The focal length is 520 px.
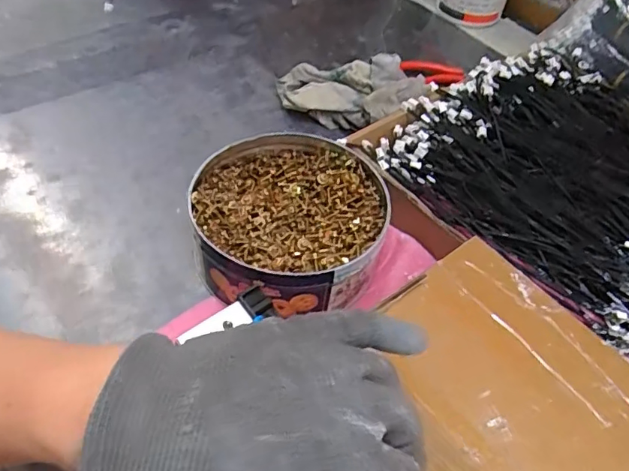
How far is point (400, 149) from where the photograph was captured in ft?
1.584

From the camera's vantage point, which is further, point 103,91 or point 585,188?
point 103,91

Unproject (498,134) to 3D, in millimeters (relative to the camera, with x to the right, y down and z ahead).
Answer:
(169, -93, 478)

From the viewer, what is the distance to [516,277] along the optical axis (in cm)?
35.3

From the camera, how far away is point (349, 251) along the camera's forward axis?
368 mm

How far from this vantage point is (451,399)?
295 mm

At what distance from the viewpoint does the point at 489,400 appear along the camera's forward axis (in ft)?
0.981

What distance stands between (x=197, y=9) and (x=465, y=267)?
0.493 meters

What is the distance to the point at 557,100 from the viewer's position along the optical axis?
50.0 centimetres

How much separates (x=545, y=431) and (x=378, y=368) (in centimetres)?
13.5

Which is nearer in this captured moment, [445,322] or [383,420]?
[383,420]

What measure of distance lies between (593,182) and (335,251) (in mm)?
243

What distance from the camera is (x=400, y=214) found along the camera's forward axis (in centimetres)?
41.8

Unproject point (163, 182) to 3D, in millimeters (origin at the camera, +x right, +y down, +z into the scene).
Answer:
(-137, -48, 470)

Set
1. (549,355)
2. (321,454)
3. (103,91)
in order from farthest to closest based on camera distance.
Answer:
(103,91), (549,355), (321,454)

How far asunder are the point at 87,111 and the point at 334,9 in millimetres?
367

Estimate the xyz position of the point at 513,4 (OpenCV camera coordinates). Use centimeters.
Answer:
(26.9, -31.3, 70.5)

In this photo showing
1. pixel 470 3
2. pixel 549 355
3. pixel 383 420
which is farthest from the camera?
pixel 470 3

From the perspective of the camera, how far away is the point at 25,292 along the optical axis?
37.5 centimetres

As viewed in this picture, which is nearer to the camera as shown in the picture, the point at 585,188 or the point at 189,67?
the point at 585,188

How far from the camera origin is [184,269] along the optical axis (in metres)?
0.405

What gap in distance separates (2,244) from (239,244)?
0.626 feet

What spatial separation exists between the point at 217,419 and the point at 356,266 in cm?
19.3
